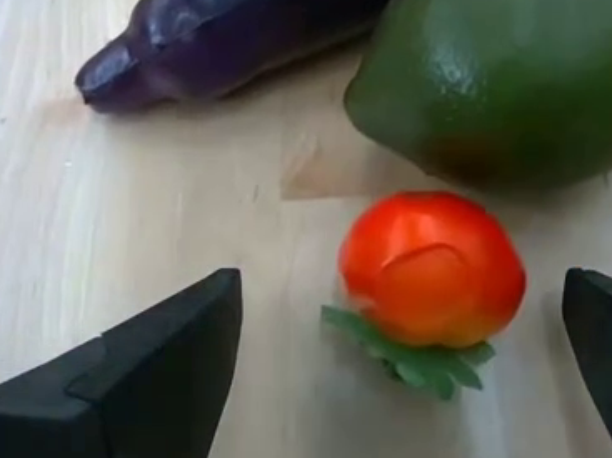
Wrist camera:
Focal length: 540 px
Prompt: To drag the small red tomato seen at (429, 268) away from the centre of the photo, which way should it be pulled, left or right? Format: JSON
Response: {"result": "right"}

Prompt: Zoomed in at the top of this image and scrolling down, which of the green fruit seen at (546, 45) or the small red tomato seen at (429, 268) comes into view first? Format: JSON
Response: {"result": "the green fruit"}

Prompt: In pixel coordinates where y counts downward from the top row, which of the small red tomato seen at (429, 268) or the green fruit seen at (546, 45) has the larger y value? Format: JSON
Response: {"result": "the small red tomato"}

Prompt: Switching this landscape shot to portrait by rotating it 90 degrees to the left, is the small red tomato seen at (429, 268) below or above the green fruit seen at (546, 45)? Format: JSON
Response: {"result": "below"}

